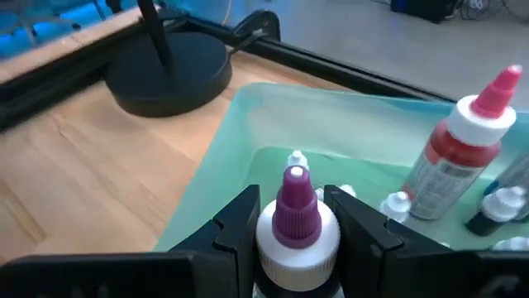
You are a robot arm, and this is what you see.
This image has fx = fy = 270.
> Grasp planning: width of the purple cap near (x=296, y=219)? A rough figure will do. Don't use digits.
One centimetre
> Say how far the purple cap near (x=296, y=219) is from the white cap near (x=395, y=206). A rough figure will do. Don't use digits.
Thirteen centimetres
